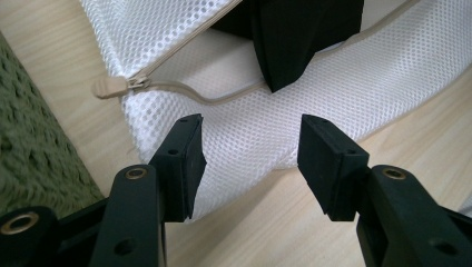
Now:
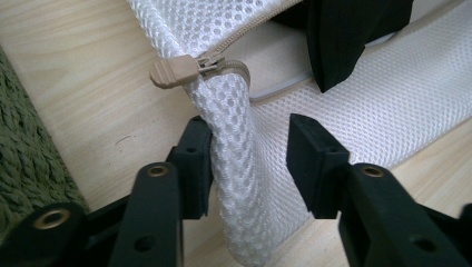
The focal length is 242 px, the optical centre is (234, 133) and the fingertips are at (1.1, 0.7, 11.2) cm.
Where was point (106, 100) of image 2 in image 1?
[117, 119]
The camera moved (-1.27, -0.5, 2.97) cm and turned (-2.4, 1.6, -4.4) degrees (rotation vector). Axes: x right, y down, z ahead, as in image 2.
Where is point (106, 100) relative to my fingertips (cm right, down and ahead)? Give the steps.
Match in image 1: (117, 119)
Lens distortion: small
With the camera's turn undone = (117, 119) rotated by (2.4, -1.6, 4.4) degrees = (110, 99)
Shift in x = 110 - 106 = 4 px, too small to triangulate
Estimated depth ~ 14.3 cm
Right of the camera = (x - centre x) * depth / focal length = (106 - 234) * 14.3 / 242 = -7.6 cm
Down from the camera = (y - centre y) * depth / focal length = (100 - 133) * 14.3 / 242 = -2.0 cm
From the fingertips = (right, down, depth) - fingertips = (-7.6, -2.0, 14.3) - (1.1, 0.7, 11.2) = (-8.7, -2.7, 3.1) cm
Would the fingertips close on that exact spot? no
